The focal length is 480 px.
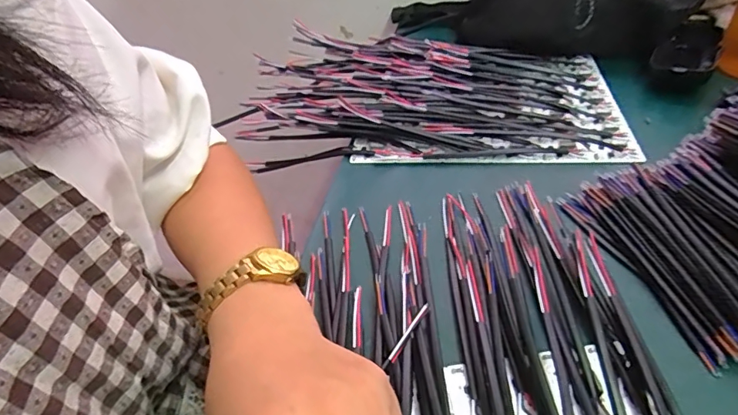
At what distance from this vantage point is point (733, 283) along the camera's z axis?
0.879ft

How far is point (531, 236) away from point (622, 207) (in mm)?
65

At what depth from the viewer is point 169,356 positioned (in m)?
0.275

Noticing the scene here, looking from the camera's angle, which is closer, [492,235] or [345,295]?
[345,295]

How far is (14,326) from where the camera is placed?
183mm

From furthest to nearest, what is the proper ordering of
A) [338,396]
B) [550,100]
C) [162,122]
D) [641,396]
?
1. [550,100]
2. [162,122]
3. [641,396]
4. [338,396]

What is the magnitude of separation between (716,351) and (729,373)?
1.2cm

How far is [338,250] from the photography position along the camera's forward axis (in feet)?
1.099

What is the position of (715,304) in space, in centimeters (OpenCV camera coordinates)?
(18.9, 5.3, 26.6)

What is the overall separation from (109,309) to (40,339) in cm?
3.9

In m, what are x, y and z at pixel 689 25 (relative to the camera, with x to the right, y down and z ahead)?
(0.333, -0.190, 0.507)

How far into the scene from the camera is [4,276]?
0.598 feet

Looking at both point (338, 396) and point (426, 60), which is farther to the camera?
point (426, 60)

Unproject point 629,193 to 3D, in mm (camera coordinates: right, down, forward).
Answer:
(180, -10, 335)

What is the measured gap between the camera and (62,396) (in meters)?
0.201

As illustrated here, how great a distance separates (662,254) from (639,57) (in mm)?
341

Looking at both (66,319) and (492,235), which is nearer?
(66,319)

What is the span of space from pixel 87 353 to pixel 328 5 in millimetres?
613

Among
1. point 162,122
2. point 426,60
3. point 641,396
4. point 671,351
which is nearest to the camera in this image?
point 641,396

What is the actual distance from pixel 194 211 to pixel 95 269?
10.6cm

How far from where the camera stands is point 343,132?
0.450 m

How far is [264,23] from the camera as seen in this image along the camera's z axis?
2.326ft

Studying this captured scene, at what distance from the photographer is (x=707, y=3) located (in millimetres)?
524
